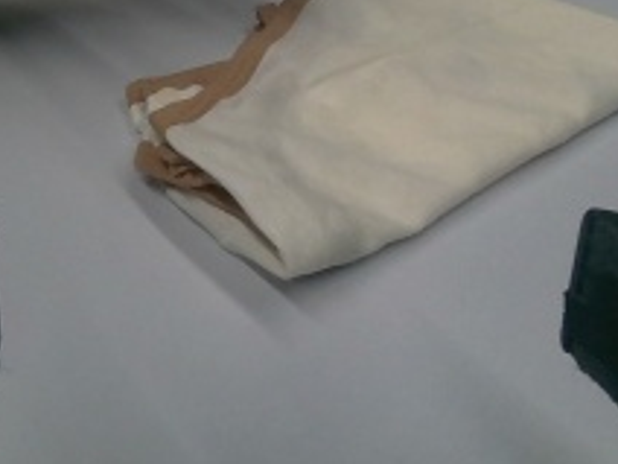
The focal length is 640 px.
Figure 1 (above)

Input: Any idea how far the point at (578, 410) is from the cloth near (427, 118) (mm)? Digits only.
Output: 117
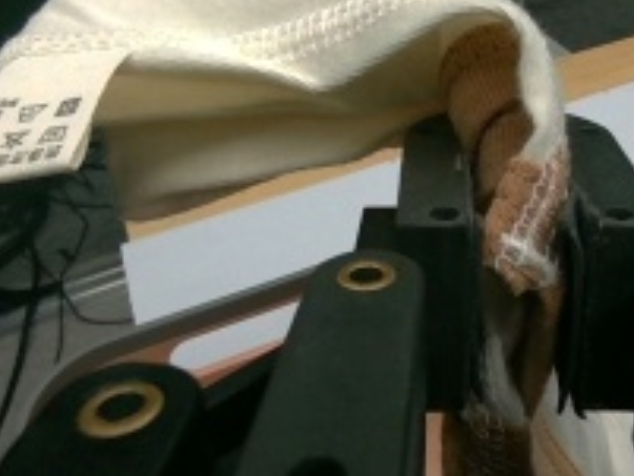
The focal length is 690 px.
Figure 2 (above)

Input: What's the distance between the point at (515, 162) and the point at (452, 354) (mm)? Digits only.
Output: 26
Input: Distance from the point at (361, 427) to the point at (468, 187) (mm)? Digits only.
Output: 41
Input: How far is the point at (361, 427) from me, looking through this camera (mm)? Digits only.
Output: 57
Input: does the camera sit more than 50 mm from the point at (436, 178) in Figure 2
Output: yes
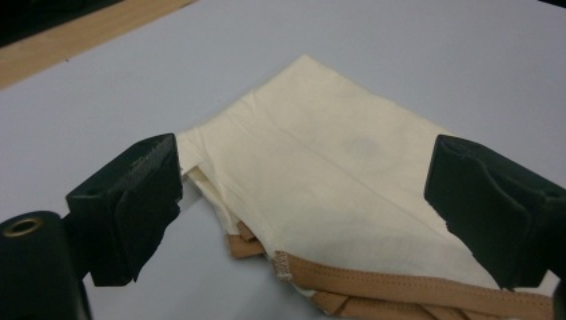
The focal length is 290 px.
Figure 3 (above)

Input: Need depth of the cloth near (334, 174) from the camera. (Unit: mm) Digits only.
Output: 176
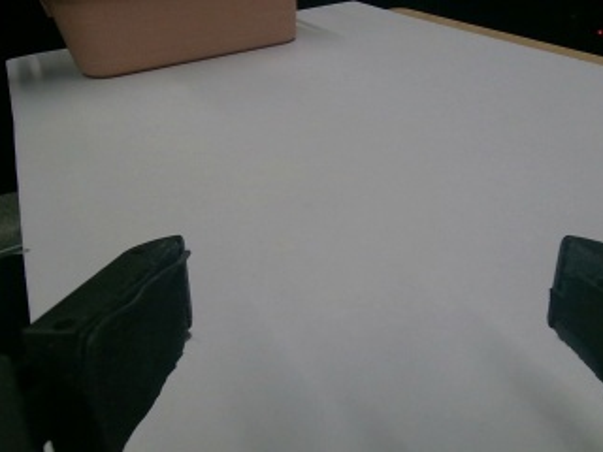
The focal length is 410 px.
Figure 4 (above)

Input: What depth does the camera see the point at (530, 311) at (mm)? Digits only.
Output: 164
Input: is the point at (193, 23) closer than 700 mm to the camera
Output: yes
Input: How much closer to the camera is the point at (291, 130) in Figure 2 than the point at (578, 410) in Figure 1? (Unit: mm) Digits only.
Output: 47
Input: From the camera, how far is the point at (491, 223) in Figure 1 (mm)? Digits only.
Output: 215
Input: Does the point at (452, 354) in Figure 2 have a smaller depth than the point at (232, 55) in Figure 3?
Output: yes
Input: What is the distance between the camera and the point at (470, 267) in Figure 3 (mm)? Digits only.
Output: 144
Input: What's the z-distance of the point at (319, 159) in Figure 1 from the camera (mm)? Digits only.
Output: 219
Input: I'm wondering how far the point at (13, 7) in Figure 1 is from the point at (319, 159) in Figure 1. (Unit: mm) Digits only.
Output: 213
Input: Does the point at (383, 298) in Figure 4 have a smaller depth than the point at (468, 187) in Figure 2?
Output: no
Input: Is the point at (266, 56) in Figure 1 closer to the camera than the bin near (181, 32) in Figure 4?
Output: yes
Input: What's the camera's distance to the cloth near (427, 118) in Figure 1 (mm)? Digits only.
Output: 243
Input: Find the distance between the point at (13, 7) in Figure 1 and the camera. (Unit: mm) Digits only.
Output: 318
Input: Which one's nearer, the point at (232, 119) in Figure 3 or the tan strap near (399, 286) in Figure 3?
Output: tan strap near (399, 286) in Figure 3
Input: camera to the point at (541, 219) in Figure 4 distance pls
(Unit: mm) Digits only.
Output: 209
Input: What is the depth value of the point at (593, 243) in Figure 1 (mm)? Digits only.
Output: 89
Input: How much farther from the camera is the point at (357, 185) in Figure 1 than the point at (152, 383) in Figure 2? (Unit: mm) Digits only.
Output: 142
